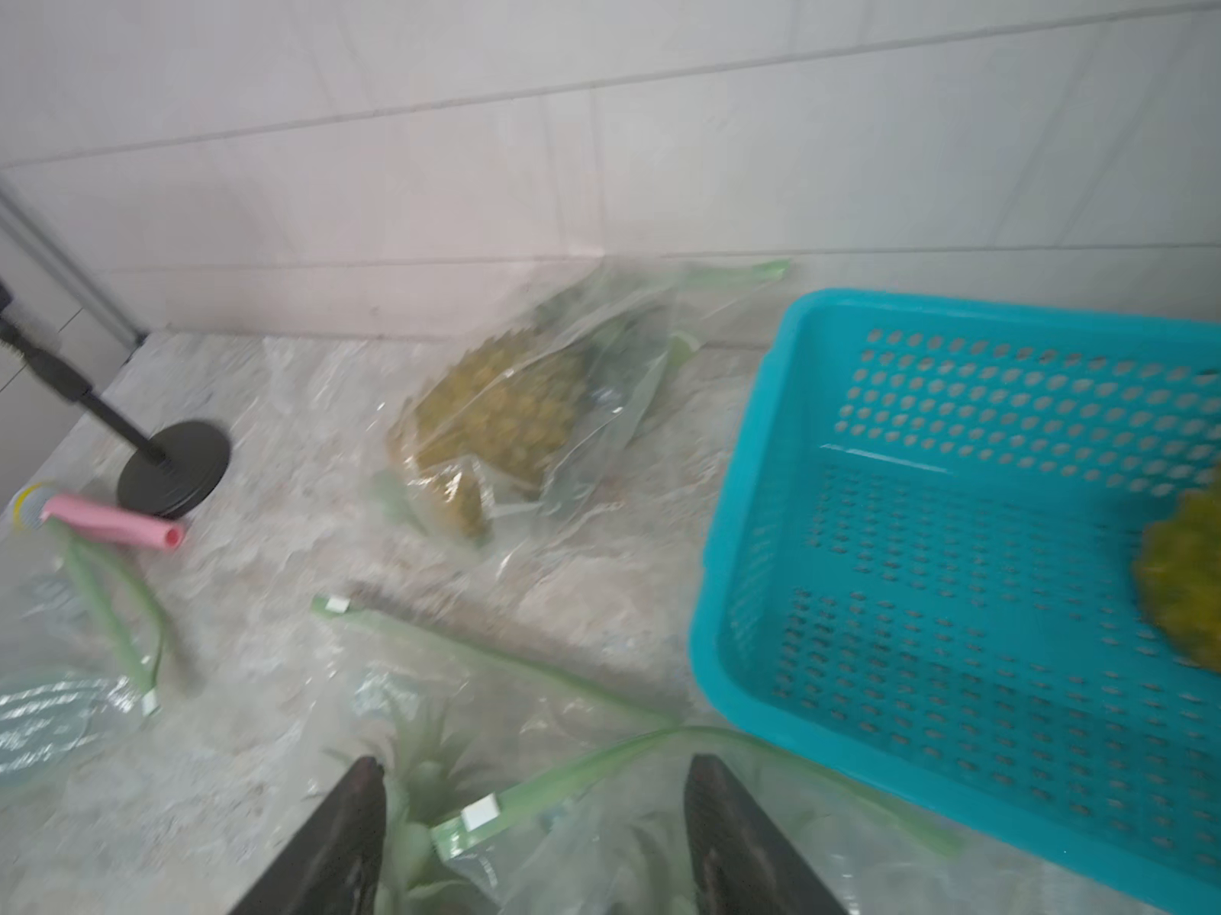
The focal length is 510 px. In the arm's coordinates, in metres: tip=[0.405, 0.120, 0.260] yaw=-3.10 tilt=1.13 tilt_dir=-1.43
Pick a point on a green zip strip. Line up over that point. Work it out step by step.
Green zip strip: at (930, 836)
Going straight down, the gripper lands at: (630, 865)
Offset right in the image ≈ 0.154 m
Offset up in the image ≈ 0.010 m
Image right, in the arm's axes = (cos(yaw), sin(yaw)) = (cos(-3.10), sin(-3.10)) = (-0.999, -0.042)
Image up, in the arm's axes = (-sin(yaw), cos(yaw)) = (0.042, -0.999)
Move = offset right · image right + offset up · image up = 0.154 · (-0.999, -0.042) + 0.010 · (0.042, -0.999) = (-0.153, -0.016) m
Goal = tip + move = (0.405, 0.120) + (-0.153, -0.016) = (0.252, 0.104) m
Length of the move = √((-0.153)² + (-0.016)²) = 0.154 m
Lined up before moving (within 0.02 m)? 0.154 ≥ 0.02, so no
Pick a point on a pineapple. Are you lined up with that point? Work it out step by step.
Pineapple: at (492, 417)
Going straight down, the gripper lands at: (630, 865)
Offset right in the image ≈ -0.056 m
Offset up in the image ≈ 0.213 m
Image right, in the arm's axes = (cos(yaw), sin(yaw)) = (cos(-3.10), sin(-3.10)) = (-0.999, -0.042)
Image up, in the arm's axes = (-sin(yaw), cos(yaw)) = (0.042, -0.999)
Move = offset right · image right + offset up · image up = -0.056 · (-0.999, -0.042) + 0.213 · (0.042, -0.999) = (0.065, -0.210) m
Goal = tip + move = (0.405, 0.120) + (0.065, -0.210) = (0.470, -0.090) m
Length of the move = √(0.065² + (-0.210)²) = 0.220 m
Lined up (within 0.02 m)? 0.220 ≥ 0.02, so no
